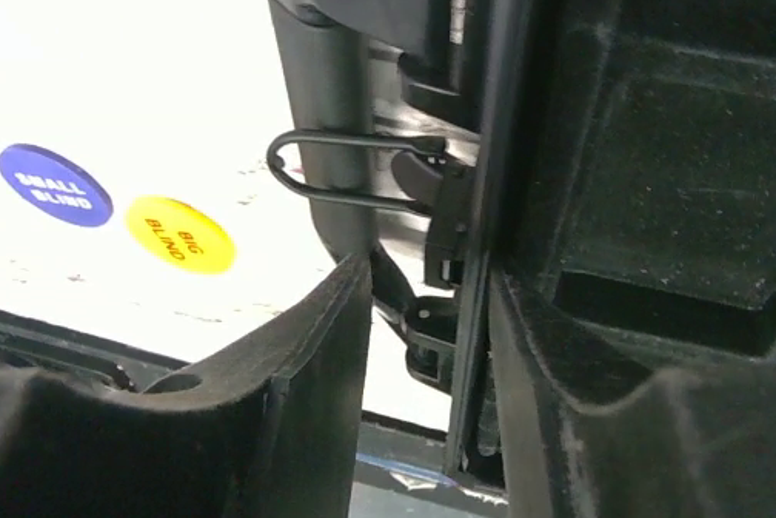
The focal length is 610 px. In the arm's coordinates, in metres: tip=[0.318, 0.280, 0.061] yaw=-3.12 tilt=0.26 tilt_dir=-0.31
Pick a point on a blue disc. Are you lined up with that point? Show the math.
Blue disc: at (46, 181)
Where the gripper would land: (430, 265)
Gap right in the picture ~ -0.181 m
Gap up in the picture ~ -0.052 m (as if seen from straight overhead; perspective puts the point's pixel above the landing spot)
Picture right, in the arm's axes = (cos(yaw), sin(yaw)) = (cos(-3.12), sin(-3.12)) = (-1.000, -0.022)
Picture up, in the arm's axes = (-sin(yaw), cos(yaw)) = (0.022, -1.000)
Move = gap right * picture right + gap up * picture up = -0.181 * (-1.000, -0.022) + (-0.052) * (0.022, -1.000) = (0.180, 0.056) m
New position = tip + move = (0.318, 0.280) + (0.180, 0.056) = (0.498, 0.336) m
Distance to move = sqrt(0.180**2 + 0.056**2) = 0.189 m
Lined up (within 0.02 m)? 0.189 >= 0.02, so no
